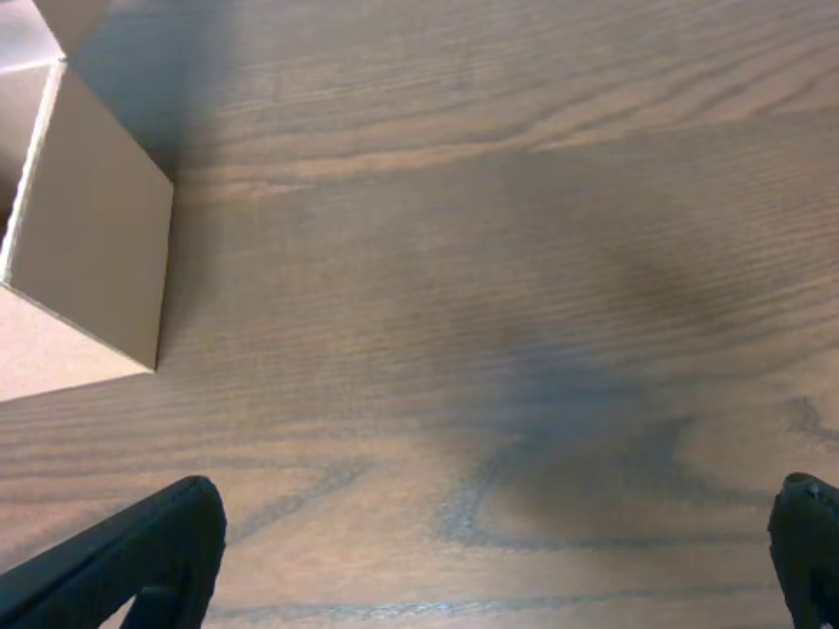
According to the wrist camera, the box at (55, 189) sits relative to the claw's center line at 1.6 centimeters up.
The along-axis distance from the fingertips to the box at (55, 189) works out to 18.2 centimeters.
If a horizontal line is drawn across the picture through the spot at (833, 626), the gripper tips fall above it.
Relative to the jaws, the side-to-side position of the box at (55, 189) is 20.0 centimeters to the left.
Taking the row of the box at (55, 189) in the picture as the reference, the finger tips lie below it.
